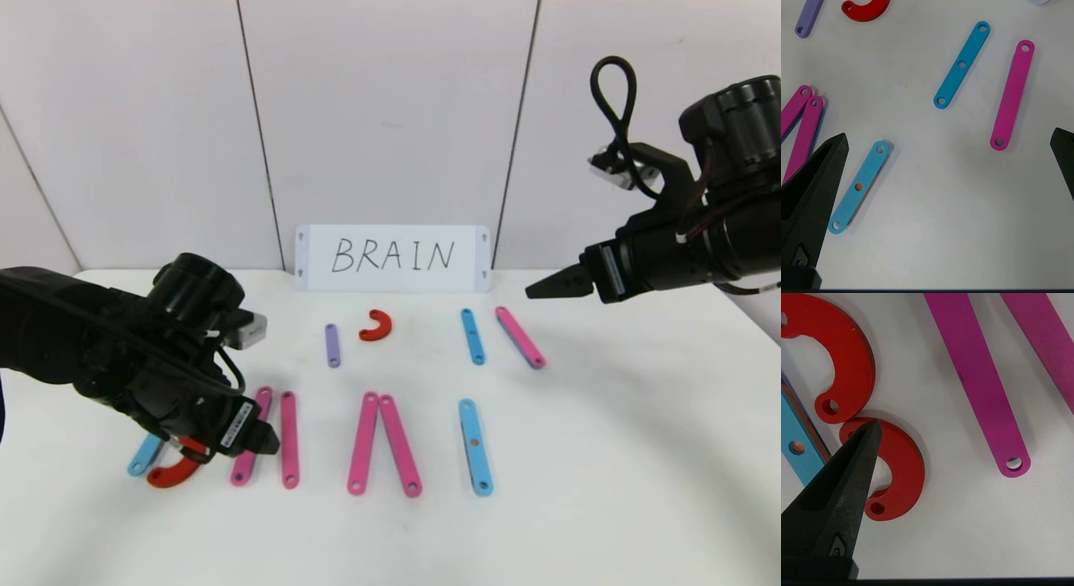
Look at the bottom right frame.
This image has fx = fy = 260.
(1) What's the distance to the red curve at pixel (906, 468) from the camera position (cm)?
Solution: 16.7 cm
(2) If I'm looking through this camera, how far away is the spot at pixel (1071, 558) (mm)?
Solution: 183 mm
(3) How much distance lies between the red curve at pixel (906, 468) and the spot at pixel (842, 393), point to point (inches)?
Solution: 2.2 in
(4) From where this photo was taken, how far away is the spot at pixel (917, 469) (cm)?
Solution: 16.6 cm
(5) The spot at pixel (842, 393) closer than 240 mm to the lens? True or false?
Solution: true
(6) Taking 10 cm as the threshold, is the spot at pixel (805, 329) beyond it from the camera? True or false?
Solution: true
